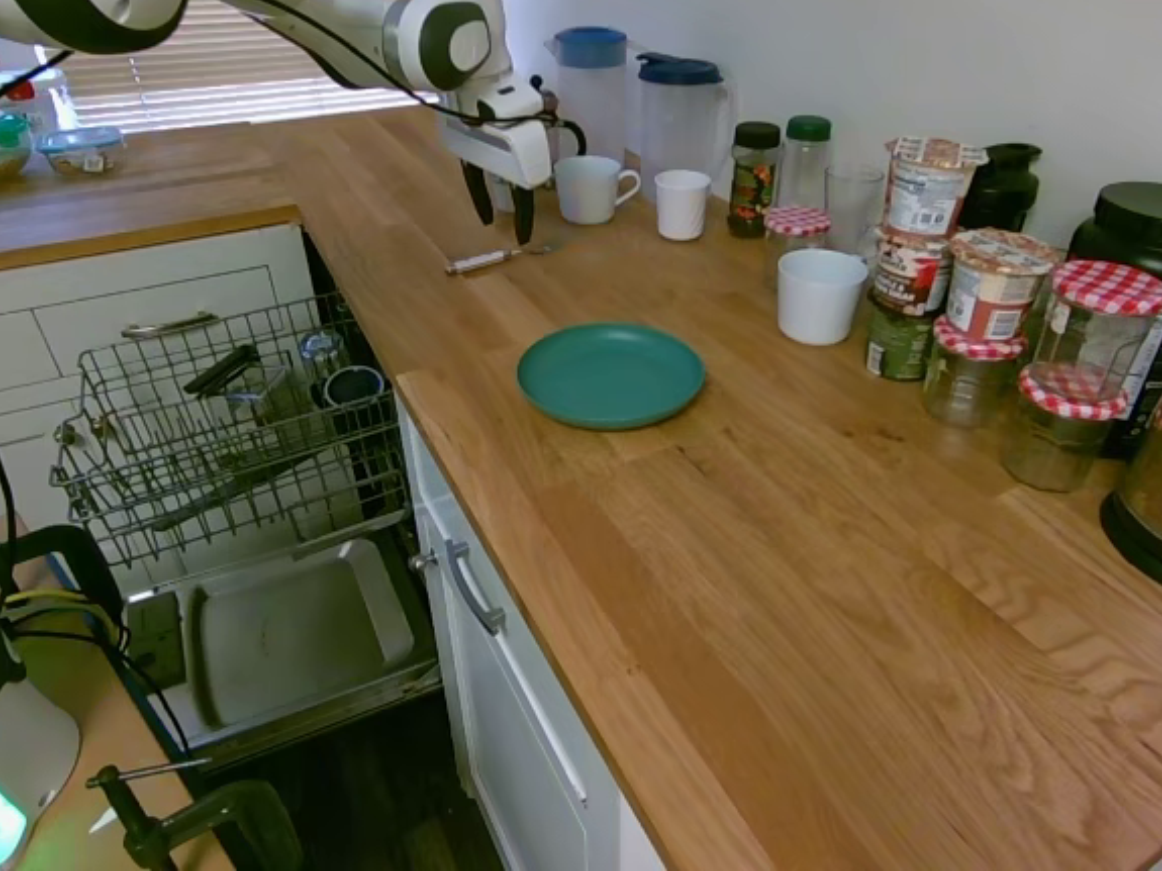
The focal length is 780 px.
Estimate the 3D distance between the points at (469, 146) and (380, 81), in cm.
17.3
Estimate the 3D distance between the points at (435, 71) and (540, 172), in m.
0.177
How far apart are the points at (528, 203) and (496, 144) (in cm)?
8.4
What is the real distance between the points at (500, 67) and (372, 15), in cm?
15.3
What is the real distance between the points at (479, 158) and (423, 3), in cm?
22.5
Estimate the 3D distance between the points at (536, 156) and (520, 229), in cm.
11.9
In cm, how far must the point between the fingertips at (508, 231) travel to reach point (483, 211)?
4.6
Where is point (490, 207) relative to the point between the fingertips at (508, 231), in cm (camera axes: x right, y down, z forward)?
-2.7, -3.6, 1.2
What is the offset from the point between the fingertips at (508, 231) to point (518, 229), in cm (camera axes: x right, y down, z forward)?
1.9, 0.7, -4.9
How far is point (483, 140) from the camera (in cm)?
96.7
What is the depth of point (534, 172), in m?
0.930
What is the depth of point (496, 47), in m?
0.892
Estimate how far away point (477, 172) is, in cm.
104.4
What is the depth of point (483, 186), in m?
1.060
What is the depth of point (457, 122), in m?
0.998
